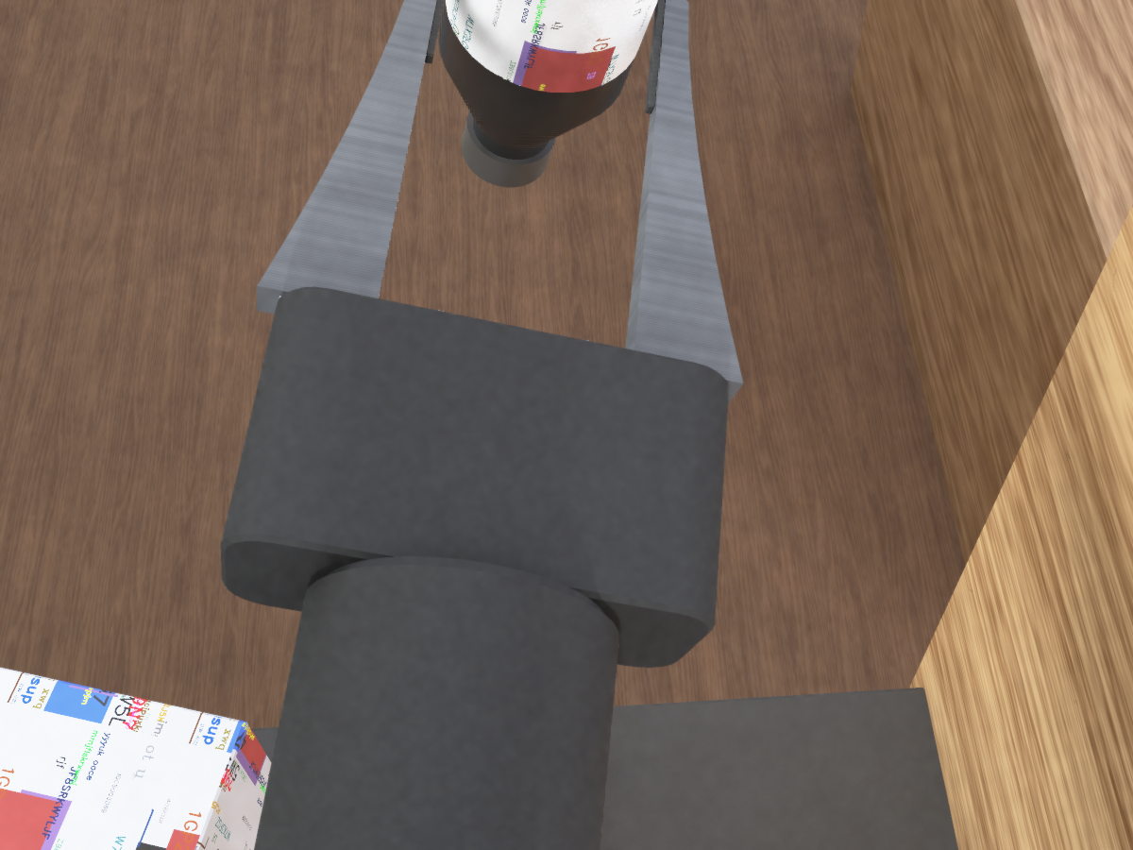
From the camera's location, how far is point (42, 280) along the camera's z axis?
1.679 metres

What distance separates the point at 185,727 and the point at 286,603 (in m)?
0.122

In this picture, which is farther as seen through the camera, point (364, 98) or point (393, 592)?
point (364, 98)

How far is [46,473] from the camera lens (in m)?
1.524

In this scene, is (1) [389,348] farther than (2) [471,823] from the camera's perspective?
Yes

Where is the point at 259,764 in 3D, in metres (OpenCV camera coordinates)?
(-0.097, 0.107, 0.432)

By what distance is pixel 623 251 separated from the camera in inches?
66.12

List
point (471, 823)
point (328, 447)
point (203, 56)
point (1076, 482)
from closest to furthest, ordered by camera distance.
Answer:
point (471, 823) < point (328, 447) < point (1076, 482) < point (203, 56)

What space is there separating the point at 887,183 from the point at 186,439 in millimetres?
879

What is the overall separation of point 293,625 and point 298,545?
117.1 cm

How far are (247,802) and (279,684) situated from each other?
3.212 ft

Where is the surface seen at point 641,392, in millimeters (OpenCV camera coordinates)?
(17, -7, 310)

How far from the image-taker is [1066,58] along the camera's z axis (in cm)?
113.2

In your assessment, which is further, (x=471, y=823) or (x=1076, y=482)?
(x=1076, y=482)

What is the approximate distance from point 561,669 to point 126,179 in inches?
64.67

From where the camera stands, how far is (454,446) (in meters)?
0.295

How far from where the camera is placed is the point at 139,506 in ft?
4.913

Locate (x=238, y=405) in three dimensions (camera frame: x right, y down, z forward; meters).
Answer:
(-0.376, -0.022, 1.568)

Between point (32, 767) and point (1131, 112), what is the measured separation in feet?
3.232

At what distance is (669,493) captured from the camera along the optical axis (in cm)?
30.1

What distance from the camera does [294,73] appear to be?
1872 mm

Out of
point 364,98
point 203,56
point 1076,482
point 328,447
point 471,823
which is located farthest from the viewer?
point 203,56

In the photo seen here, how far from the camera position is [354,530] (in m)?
0.282
